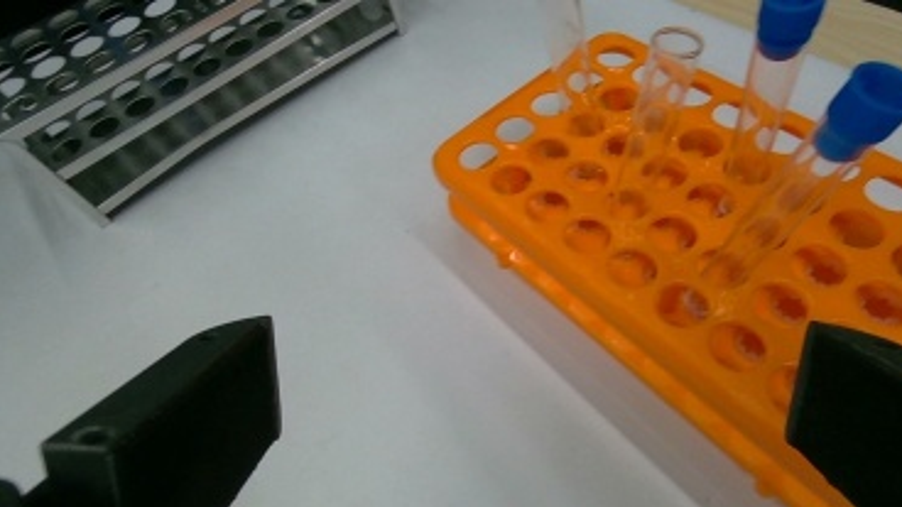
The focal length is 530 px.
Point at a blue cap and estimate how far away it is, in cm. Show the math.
Location: (881, 96)
Endpoints: (843, 89), (886, 136)
Size in pixels = √((886 − 843)² + (136 − 89)²) = 64 px
Physical size ≈ 1.5 cm
Depth = focal length × physical size ÷ size in pixels = 530 × 1.5 ÷ 64 = 12.4 cm
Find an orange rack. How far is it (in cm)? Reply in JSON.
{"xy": [883, 268], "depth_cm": 18.0}
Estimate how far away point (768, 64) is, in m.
0.156
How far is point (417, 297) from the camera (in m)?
0.264
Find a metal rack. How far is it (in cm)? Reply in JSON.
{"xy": [133, 106], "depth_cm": 32.1}
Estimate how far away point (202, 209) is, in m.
0.324
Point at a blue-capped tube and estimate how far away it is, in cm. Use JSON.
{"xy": [761, 106], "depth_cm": 17.2}
